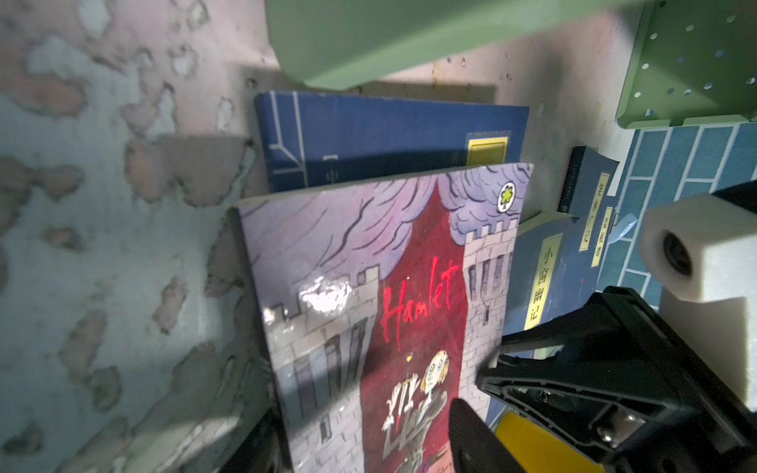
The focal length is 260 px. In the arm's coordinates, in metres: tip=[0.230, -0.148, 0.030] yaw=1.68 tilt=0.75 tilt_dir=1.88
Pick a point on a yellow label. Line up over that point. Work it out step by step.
Yellow label: pixel (605, 176)
Where the gripper would land: (365, 412)
Error right in the picture ≈ 0.397 m
Error up in the picture ≈ 0.063 m
Picture right, in the arm's axes = (cos(yaw), sin(yaw)) = (cos(1.68), sin(1.68)) = (-0.109, 0.994)
Picture up, in the arm's axes = (-sin(yaw), cos(yaw)) = (-0.994, -0.109)
Move = error right * picture right + error up * picture up = 0.397 * (-0.109, 0.994) + 0.063 * (-0.994, -0.109) = (-0.106, 0.388) m
Goal = tip + move = (0.230, -0.148) + (-0.106, 0.388) = (0.124, 0.240) m
Distance to move = sqrt((-0.106)^2 + 0.388^2) = 0.402 m
Already lined up (within 0.02 m)? 0.402 >= 0.02, so no
